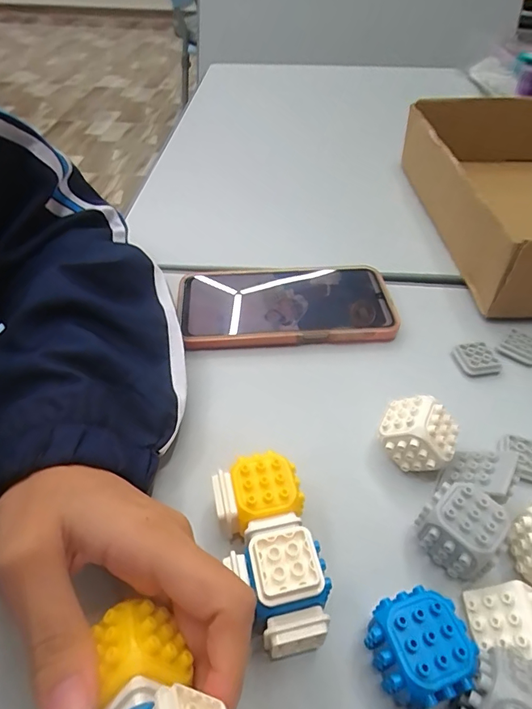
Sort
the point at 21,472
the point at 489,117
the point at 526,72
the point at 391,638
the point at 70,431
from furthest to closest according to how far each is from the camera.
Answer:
the point at 526,72 → the point at 489,117 → the point at 70,431 → the point at 21,472 → the point at 391,638

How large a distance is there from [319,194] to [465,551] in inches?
32.28

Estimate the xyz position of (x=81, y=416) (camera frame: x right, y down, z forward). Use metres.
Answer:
(-0.093, 0.032, 0.219)

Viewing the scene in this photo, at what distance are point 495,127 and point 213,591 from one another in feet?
2.052

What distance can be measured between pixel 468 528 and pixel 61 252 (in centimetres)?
27.7

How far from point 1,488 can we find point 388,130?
593 mm

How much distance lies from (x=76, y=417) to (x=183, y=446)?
0.072 metres

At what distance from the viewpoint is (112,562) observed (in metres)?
0.157

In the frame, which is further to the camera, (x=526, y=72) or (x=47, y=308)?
(x=526, y=72)

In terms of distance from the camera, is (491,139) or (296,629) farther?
(491,139)

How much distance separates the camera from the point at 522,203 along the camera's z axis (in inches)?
20.50

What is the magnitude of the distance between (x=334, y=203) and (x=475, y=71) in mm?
329

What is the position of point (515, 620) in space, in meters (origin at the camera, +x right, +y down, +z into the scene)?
(0.107, 0.114, 0.184)

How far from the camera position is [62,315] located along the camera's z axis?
259mm

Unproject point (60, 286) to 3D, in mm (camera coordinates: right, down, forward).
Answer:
(-125, -42, 262)

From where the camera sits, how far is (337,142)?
2.792ft

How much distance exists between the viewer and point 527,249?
29.6cm

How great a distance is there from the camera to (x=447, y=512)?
7.96 inches

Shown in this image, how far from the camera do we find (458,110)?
1.722ft

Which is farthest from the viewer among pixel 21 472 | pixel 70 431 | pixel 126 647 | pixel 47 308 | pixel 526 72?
pixel 526 72

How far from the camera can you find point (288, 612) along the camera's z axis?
0.177 meters

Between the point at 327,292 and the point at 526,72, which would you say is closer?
the point at 327,292

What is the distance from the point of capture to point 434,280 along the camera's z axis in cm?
37.9
